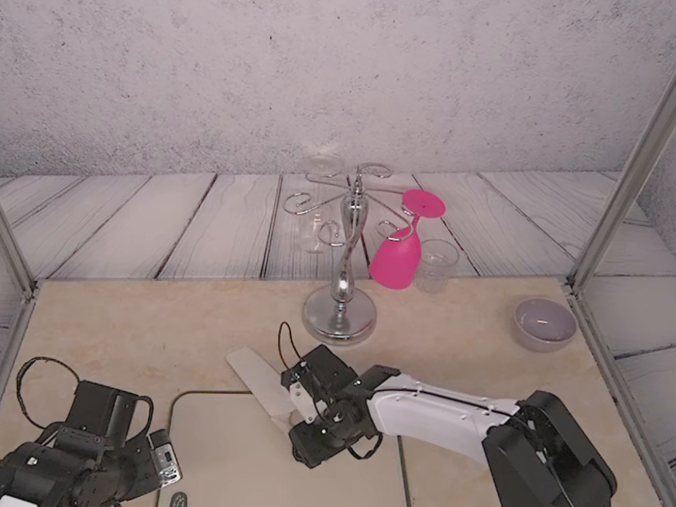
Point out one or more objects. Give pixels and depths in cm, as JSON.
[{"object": "lilac small bowl", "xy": [541, 324], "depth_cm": 111.5}, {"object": "clear plastic cup", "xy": [438, 256], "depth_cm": 122.1}, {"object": "pink plastic wine glass", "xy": [395, 263], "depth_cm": 105.0}, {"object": "silver glass holder stand", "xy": [363, 202], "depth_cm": 96.1}]
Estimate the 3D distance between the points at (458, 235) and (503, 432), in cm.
73.1
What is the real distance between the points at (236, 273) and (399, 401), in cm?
67.0
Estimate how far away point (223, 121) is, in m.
1.004
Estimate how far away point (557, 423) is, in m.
0.548
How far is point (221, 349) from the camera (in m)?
1.124
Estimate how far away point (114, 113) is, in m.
0.992
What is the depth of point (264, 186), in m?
1.097
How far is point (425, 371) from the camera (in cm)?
110.6
